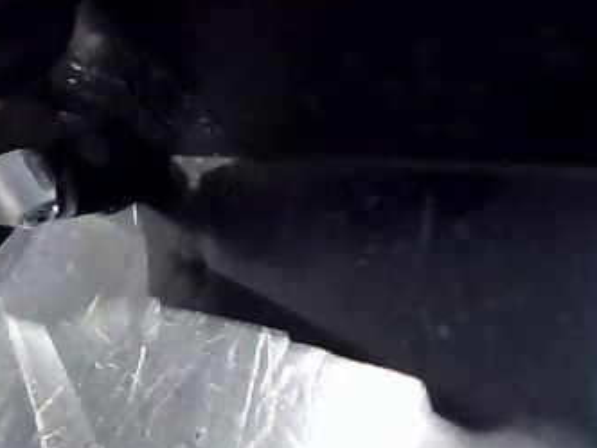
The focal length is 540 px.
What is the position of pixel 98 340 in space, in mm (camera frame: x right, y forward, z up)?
(-47, 126, -28)

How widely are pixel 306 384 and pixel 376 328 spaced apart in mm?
15

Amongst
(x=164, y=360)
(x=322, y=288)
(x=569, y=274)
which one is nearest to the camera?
(x=569, y=274)

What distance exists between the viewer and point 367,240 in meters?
0.082

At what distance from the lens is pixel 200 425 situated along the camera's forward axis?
9.4 centimetres

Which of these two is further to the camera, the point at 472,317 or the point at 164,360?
the point at 164,360

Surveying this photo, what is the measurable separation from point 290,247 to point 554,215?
0.039m

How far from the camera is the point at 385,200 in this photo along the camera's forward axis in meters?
0.081

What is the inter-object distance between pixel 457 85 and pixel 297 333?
4.3 cm

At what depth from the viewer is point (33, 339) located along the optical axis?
0.465ft

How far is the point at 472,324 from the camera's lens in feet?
0.234

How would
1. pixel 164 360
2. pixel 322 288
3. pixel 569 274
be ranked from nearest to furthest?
pixel 569 274 < pixel 322 288 < pixel 164 360

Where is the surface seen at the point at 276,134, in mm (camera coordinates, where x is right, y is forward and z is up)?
(-3, 85, 14)

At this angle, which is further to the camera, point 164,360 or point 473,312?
point 164,360

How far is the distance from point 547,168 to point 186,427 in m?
0.071

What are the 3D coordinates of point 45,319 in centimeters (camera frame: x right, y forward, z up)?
(-6.8, 14.4, -2.6)

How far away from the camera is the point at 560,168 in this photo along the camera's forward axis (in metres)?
0.068

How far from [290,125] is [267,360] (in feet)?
0.127

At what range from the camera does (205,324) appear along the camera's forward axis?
10.1 cm

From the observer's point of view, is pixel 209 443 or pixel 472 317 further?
pixel 209 443

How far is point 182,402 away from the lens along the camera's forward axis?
9.8cm

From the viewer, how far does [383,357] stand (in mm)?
78
